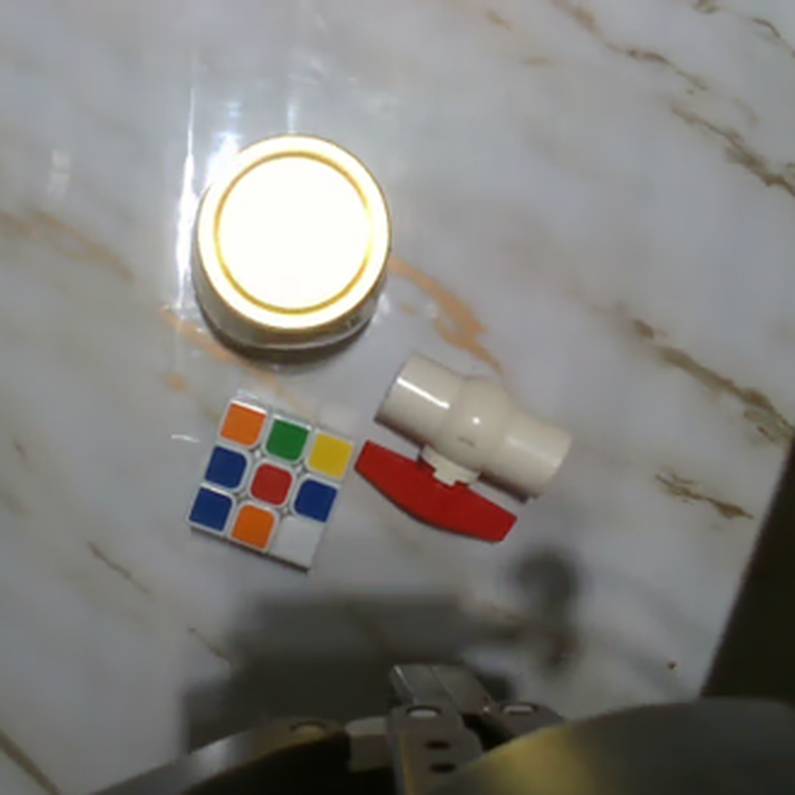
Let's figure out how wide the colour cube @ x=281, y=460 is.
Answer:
~0.053 m
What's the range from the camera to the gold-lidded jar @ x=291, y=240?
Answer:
~0.399 m
